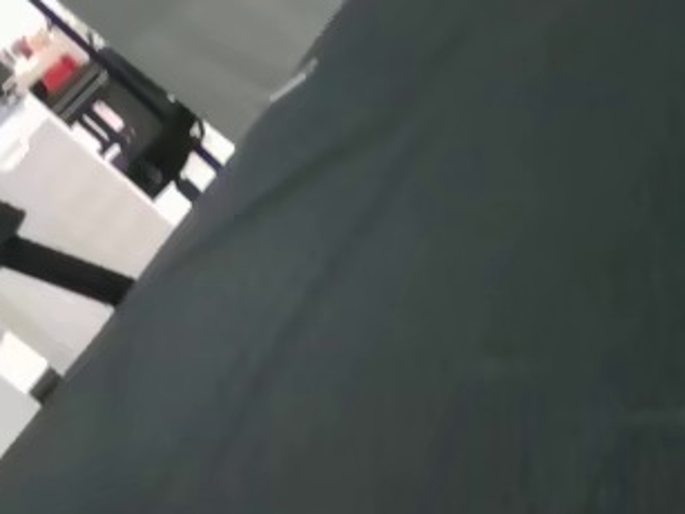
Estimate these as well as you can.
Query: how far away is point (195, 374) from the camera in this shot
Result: 53 centimetres.
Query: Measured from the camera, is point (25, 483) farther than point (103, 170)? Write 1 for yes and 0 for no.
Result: 0
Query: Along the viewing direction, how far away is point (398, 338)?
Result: 39 centimetres.
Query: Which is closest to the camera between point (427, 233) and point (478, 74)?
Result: Point (427, 233).
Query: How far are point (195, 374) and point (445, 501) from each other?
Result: 24 centimetres.
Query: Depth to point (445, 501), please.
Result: 30 centimetres.
